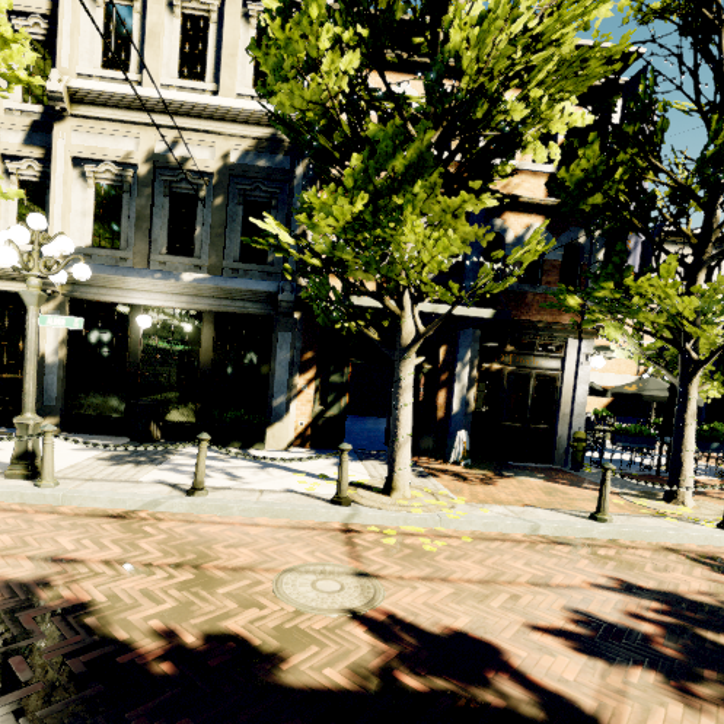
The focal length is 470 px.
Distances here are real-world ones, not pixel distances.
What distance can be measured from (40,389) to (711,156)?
1253 centimetres

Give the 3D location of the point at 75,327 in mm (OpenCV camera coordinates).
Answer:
(-4083, -478, 6427)

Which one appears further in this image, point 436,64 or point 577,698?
point 436,64

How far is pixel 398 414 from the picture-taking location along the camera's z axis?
281 inches

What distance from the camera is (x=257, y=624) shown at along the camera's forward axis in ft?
11.2

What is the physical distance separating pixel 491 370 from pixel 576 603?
302 inches

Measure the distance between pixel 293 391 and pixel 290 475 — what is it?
311 cm

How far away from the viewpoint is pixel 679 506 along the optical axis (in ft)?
27.3

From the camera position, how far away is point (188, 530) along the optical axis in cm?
523

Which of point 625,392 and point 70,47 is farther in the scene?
point 625,392

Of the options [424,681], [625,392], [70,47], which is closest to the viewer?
[424,681]

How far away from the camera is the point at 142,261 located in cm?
1009

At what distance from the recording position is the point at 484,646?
350cm

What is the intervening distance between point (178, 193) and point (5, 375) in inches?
223

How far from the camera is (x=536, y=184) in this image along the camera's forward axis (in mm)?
11750

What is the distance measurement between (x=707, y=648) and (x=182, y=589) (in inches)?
175

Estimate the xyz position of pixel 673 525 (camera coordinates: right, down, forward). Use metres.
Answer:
(4.68, 2.50, 7.16)

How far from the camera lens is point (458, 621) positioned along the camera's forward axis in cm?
382

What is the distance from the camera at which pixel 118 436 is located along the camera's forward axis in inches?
396

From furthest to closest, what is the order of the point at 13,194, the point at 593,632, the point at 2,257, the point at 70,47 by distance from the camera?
the point at 70,47 → the point at 13,194 → the point at 2,257 → the point at 593,632

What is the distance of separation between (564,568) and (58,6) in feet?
46.5

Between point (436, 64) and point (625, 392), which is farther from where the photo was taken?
point (625, 392)

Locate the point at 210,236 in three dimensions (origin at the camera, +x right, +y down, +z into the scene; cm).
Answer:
(-335, -270, 1029)
